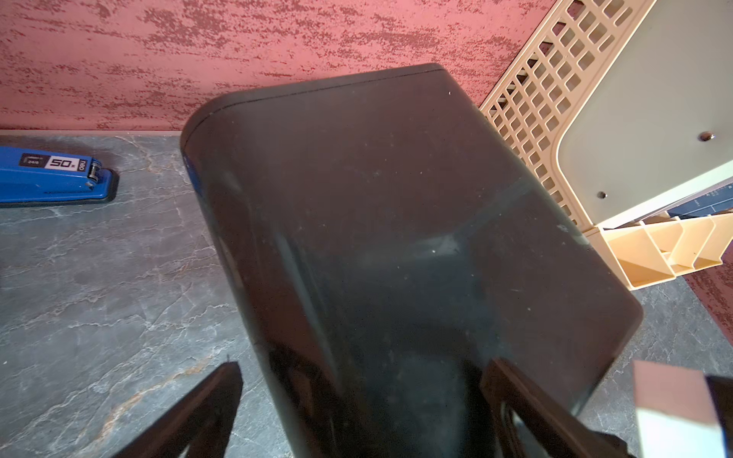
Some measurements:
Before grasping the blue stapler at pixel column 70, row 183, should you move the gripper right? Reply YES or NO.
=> NO.
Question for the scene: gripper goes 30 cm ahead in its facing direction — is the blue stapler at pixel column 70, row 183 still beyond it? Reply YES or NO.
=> NO.
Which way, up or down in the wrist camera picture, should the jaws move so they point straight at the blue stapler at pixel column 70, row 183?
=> Up.
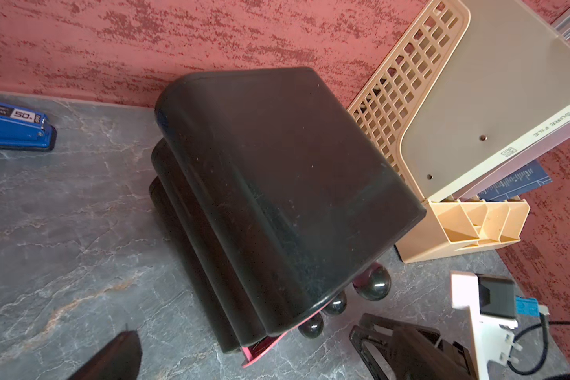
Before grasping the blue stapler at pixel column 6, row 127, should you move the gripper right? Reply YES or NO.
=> NO.
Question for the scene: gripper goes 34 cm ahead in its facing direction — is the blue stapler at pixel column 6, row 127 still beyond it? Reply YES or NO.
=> NO.
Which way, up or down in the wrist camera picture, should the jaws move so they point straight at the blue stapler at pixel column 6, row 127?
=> Up.
